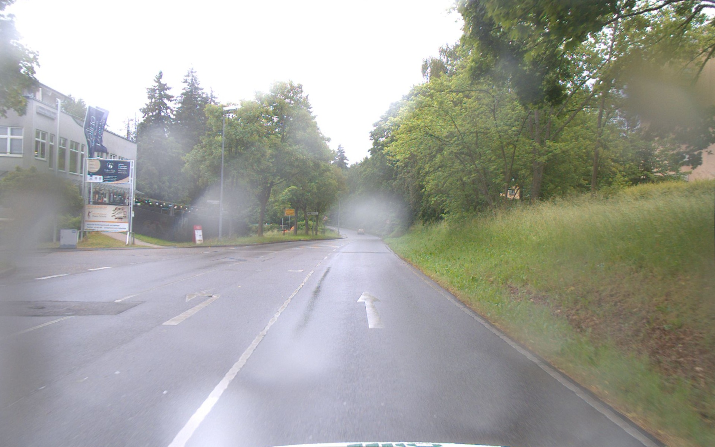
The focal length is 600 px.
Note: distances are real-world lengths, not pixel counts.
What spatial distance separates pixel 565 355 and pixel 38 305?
8.82m

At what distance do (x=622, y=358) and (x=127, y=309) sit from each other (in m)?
7.88

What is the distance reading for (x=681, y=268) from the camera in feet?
36.3

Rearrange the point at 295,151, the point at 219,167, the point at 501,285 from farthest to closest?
the point at 295,151, the point at 219,167, the point at 501,285

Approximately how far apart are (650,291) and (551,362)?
506cm

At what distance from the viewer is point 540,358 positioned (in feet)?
22.3

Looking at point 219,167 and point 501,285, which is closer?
point 501,285

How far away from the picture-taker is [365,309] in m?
10.6

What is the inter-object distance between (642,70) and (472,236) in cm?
1385

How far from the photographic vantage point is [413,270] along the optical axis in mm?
19587

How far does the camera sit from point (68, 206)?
33698 mm

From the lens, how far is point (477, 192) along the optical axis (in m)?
35.6

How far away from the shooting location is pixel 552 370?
6360 millimetres

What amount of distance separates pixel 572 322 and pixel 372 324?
132 inches

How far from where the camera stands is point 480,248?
24.4 meters

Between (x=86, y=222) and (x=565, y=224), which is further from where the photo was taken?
(x=86, y=222)

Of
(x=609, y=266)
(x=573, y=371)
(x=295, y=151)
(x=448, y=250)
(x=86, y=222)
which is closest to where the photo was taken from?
(x=573, y=371)

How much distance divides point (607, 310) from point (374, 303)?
420cm

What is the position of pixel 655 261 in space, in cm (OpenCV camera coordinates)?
(594, 80, 1222)

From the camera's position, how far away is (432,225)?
5201 centimetres

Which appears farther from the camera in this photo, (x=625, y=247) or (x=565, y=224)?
(x=565, y=224)

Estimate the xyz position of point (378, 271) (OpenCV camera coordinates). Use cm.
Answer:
(45, 152, 1853)

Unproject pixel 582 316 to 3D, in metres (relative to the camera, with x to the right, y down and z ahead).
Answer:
(4.06, 1.70, 11.11)
